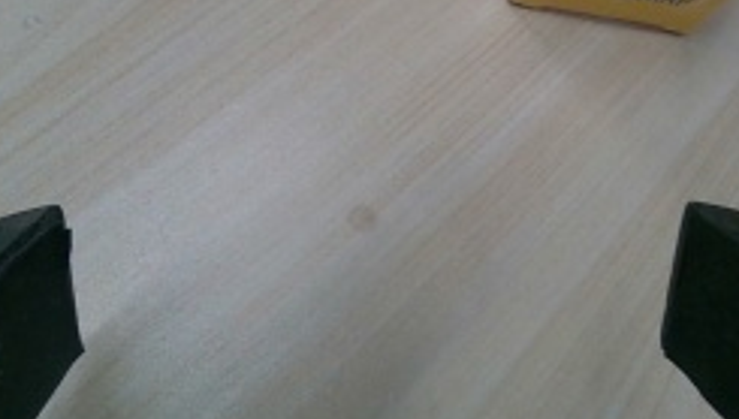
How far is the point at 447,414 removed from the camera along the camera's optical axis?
0.131 metres

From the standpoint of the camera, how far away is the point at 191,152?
0.450 ft

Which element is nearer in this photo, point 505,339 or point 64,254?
point 64,254

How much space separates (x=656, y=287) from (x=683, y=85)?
0.197ft

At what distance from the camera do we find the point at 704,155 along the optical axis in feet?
0.569

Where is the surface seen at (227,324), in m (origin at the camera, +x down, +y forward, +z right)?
(0.022, 0.126, -0.028)

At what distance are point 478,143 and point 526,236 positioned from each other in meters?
0.025

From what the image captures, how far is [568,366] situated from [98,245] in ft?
0.325

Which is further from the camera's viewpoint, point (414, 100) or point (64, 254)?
point (414, 100)

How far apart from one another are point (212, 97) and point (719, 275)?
103mm

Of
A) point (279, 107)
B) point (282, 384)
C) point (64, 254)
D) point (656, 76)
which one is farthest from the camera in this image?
point (656, 76)

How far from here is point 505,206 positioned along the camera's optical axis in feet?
0.500

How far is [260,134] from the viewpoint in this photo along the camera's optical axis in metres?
0.143

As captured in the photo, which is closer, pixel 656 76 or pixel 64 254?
pixel 64 254

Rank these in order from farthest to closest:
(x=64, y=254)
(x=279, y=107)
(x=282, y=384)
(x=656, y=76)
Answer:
(x=656, y=76), (x=279, y=107), (x=282, y=384), (x=64, y=254)

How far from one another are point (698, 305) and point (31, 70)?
132 millimetres

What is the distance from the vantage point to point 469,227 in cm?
14.8

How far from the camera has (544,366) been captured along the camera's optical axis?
0.459 ft

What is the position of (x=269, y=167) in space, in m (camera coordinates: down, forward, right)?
(-0.009, 0.141, -0.022)

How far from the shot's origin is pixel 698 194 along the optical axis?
0.552ft

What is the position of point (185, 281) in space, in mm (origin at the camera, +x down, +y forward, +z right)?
(14, 127, -36)

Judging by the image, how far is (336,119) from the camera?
0.491 feet

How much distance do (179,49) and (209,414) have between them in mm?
81
